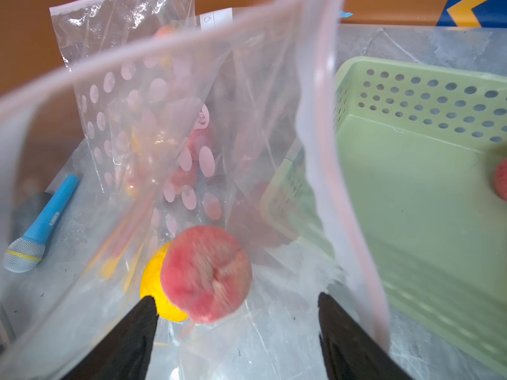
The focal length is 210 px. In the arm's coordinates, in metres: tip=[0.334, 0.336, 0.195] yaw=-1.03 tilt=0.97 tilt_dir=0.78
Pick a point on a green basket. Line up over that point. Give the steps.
Green basket: at (432, 163)
Going straight down, the gripper lands at: (287, 303)
Error right in the picture: about 0.181 m
Error up in the picture: about 0.138 m
Picture right, in the arm's axes = (cos(yaw), sin(yaw)) = (cos(-1.03), sin(-1.03)) = (0.515, -0.857)
Picture up, in the arm's axes = (-sin(yaw), cos(yaw)) = (0.857, 0.515)
Move = error right * picture right + error up * picture up = 0.181 * (0.515, -0.857) + 0.138 * (0.857, 0.515) = (0.211, -0.084) m
Goal = tip + move = (0.334, 0.336) + (0.211, -0.084) = (0.545, 0.252) m
Length of the move = sqrt(0.211^2 + (-0.084)^2) = 0.227 m
Already lined up (within 0.02 m)? 0.227 >= 0.02, so no
